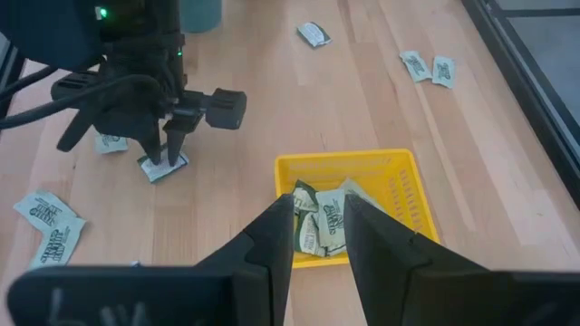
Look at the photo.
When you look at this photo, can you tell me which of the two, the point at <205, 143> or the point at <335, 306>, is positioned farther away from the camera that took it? point at <205, 143>
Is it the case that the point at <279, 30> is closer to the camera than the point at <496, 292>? no
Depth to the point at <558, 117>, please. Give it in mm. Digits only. 416
